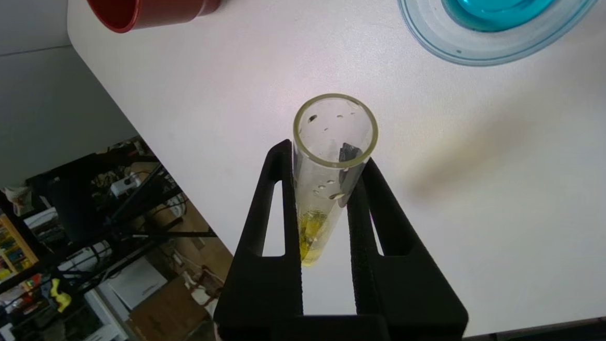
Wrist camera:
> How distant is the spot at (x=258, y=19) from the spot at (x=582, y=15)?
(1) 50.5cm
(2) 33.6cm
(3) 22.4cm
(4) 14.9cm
3
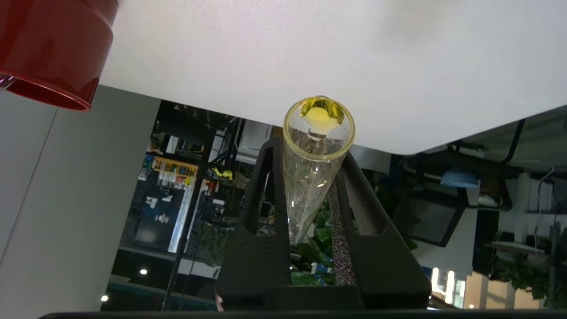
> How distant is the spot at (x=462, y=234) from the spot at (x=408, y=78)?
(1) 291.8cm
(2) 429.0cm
1
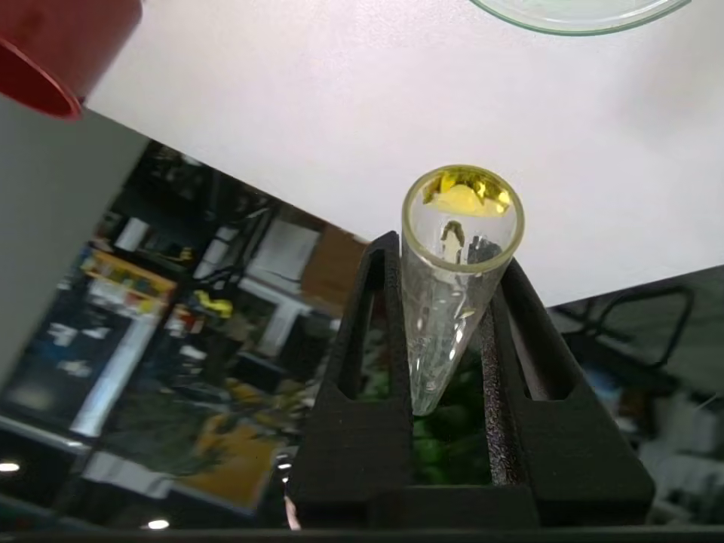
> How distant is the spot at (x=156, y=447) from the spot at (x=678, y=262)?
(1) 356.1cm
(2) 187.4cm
1
